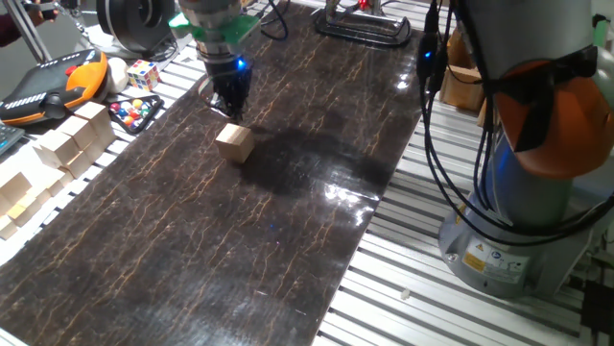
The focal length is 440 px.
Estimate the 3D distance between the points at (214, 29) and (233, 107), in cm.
19.1
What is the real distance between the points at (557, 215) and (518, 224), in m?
0.056
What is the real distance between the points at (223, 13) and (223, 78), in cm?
13.5
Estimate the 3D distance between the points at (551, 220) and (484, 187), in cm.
10.2
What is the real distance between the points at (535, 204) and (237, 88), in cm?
57.5
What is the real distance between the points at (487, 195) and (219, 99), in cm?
51.4
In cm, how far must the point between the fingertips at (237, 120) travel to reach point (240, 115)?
1.5
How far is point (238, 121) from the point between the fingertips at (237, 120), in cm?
1.9
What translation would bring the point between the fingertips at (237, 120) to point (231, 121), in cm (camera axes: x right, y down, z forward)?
-1.0, 0.4, -1.7
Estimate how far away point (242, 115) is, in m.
0.943
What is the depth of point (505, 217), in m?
0.666
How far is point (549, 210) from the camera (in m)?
0.649
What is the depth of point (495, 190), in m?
0.677
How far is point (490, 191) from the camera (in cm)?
68.2
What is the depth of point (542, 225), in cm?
65.2
